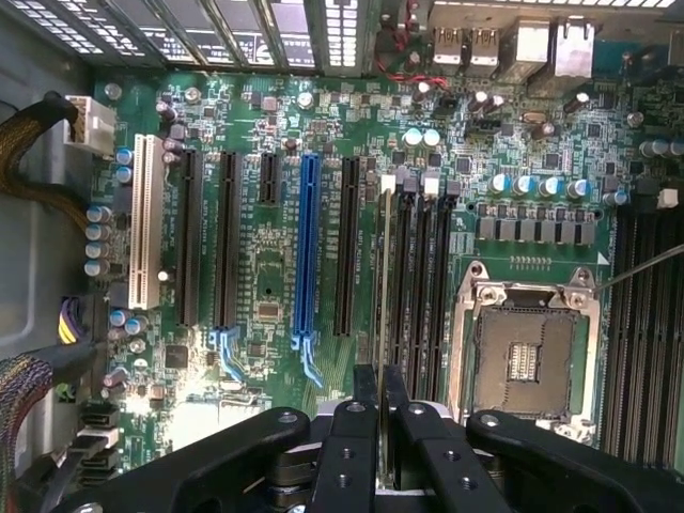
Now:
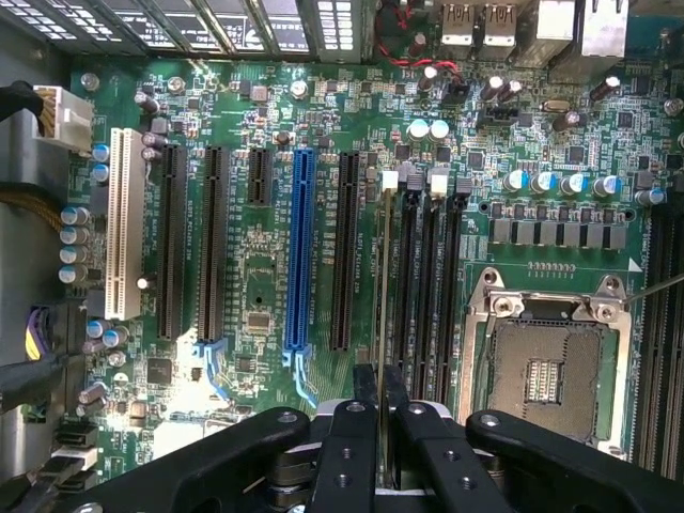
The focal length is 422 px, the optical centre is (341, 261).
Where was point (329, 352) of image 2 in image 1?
[333, 337]
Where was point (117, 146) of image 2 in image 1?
[140, 151]
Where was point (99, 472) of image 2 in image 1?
[120, 451]
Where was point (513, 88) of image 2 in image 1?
[496, 101]
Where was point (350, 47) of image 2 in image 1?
[352, 64]
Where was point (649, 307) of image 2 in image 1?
[615, 295]
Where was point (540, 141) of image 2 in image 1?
[520, 149]
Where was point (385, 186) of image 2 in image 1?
[384, 188]
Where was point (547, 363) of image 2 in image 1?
[527, 346]
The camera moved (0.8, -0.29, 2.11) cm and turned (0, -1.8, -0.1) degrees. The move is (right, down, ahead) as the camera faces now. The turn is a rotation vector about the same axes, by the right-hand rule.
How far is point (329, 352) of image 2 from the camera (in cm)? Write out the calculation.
Match in image 1: (333, 337)
Lens distortion: small
Without the rotation = (333, 337) rotated by (0, 1.8, 0.1) degrees = (346, 337)
Shift in x = 346 - 329 = 17 px
Pixels from centre = 346 - 341 = 5 px
Depth = (focal length · move right - pixels from centre · move ahead) / shift = (422 · 0.8 - 5 · 2.11) / 17 = (337.6 - 10.55) / 17 = 327.05 / 17 = 19.2 cm
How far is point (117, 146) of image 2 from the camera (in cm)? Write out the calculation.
Match in image 1: (140, 151)
Lens distortion: small
Without the rotation = (140, 151) rotated by (0, 1.8, 0.1) degrees = (156, 152)
Shift in x = 156 - 117 = 39 px
Pixels from centre = 156 - 341 = -185 px
Depth = (focal length · move right - pixels from centre · move ahead) / shift = (422 · 0.8 - (-185) · 2.11) / 39 = (337.6 - (-390.35)) / 39 = 727.95 / 39 = 18.7 cm
